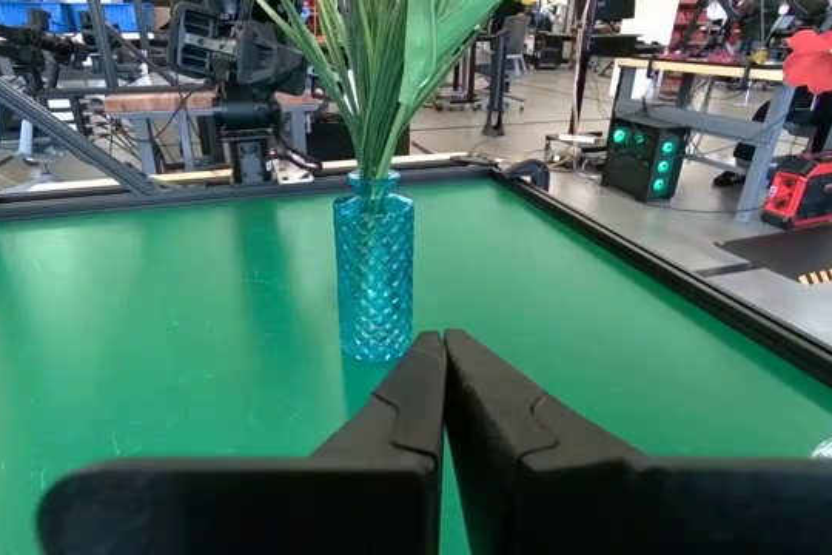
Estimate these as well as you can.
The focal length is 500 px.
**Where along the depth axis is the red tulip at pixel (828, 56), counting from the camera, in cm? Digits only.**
30.6

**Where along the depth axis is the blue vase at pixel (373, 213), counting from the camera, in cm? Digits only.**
32.7

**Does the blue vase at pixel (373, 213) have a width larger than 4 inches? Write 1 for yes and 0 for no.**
0

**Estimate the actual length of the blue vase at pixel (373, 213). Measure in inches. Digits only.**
5.1

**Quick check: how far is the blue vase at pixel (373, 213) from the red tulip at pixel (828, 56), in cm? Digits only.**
29.8

